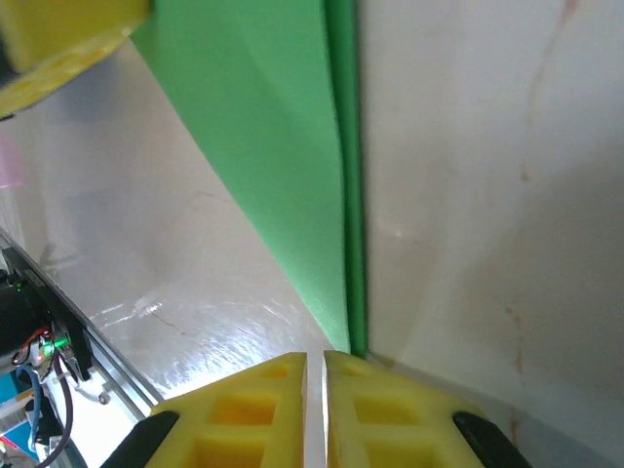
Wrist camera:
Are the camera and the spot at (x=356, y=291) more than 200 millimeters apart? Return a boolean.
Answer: False
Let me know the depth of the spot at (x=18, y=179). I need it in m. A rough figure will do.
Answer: Looks like 0.30 meters.
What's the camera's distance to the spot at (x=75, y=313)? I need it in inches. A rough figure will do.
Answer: About 13 inches.
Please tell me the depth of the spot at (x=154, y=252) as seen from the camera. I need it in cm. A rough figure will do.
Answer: It's 16 centimeters away.
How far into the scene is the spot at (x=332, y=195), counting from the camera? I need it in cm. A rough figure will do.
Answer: Looks like 8 centimeters.
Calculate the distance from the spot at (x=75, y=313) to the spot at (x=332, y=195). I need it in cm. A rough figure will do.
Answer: Straight line: 33 centimeters.
